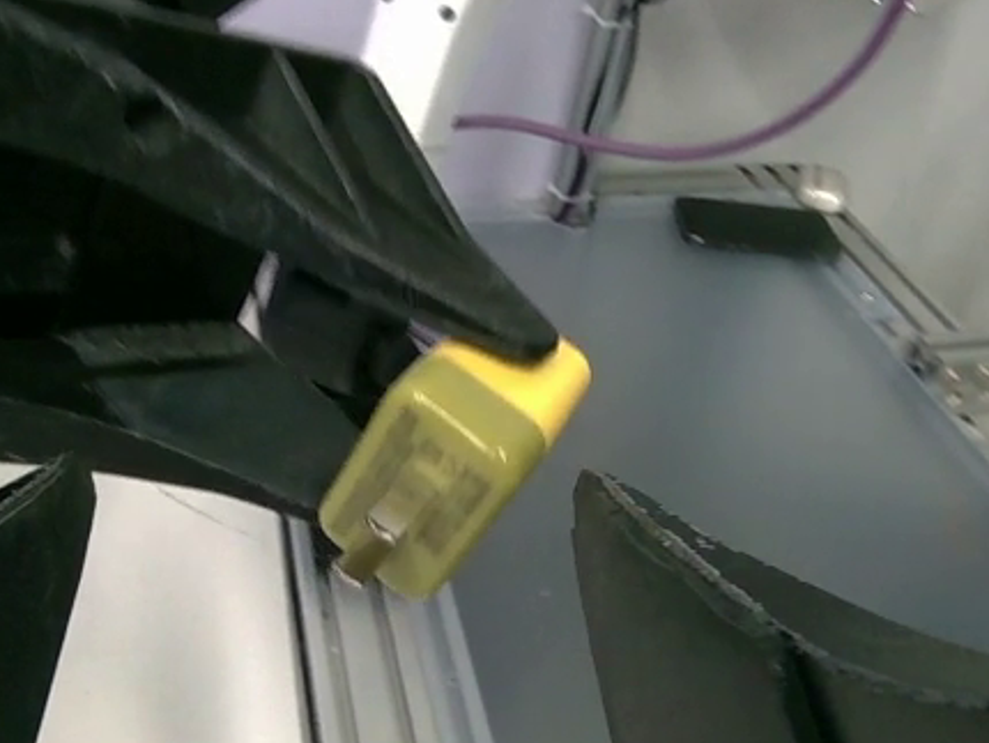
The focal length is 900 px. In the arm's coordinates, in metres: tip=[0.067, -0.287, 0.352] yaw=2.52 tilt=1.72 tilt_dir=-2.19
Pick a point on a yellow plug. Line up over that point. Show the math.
Yellow plug: pixel (463, 429)
Where the gripper would land: (328, 545)
Offset right in the picture ≈ 0.021 m
Offset up in the picture ≈ 0.003 m
Picture right, in the arm's axes = (cos(yaw), sin(yaw)) = (cos(2.52), sin(2.52)) = (-0.813, 0.582)
Picture up, in the arm's axes = (-sin(yaw), cos(yaw)) = (-0.582, -0.813)
Move = offset right × picture right + offset up × picture up = 0.021 × (-0.813, 0.582) + 0.003 × (-0.582, -0.813) = (-0.019, 0.010) m
New position = tip + move = (0.067, -0.287) + (-0.019, 0.010) = (0.048, -0.277) m
Length of the move = √((-0.019)² + 0.010²) = 0.021 m
Lined up to begin with (within 0.02 m)? 0.021 ≥ 0.02, so no
